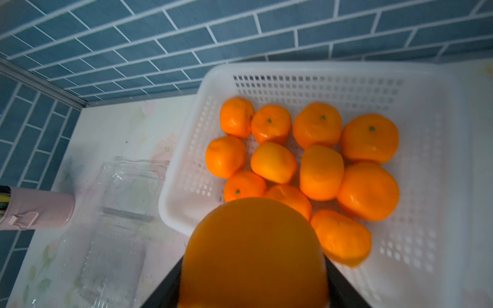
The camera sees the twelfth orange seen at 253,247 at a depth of 7.1 centimeters.
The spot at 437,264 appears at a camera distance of 16.6 centimeters.
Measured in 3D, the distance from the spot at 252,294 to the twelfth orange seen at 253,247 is 1.5 centimeters.
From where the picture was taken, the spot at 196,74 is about 45.6 centimeters away.
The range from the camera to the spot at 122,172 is 47.4 centimeters.
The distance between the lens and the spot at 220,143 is 30.4 centimeters.
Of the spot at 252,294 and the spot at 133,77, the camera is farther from the spot at 133,77.
